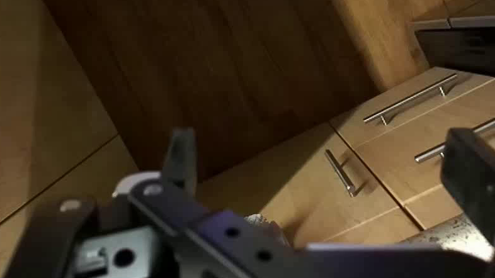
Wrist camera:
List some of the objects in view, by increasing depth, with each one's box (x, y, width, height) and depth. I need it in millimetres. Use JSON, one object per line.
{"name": "wooden drawer", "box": [404, 185, 58, 44], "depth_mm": 567}
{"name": "wooden drawer", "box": [198, 124, 220, 123], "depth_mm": 889}
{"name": "wooden drawer", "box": [331, 67, 162, 81], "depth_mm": 1062}

